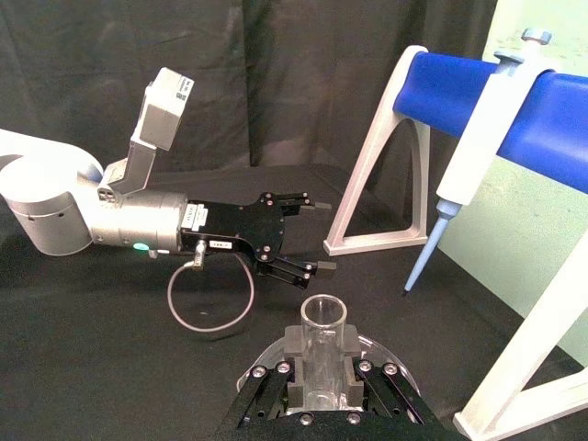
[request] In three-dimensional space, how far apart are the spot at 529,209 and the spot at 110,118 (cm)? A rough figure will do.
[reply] 82
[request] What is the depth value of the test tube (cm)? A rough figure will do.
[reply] 14
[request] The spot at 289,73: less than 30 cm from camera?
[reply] no
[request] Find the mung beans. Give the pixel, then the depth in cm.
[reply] mung beans not visible
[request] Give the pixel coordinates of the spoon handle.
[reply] no spoon handle in this image
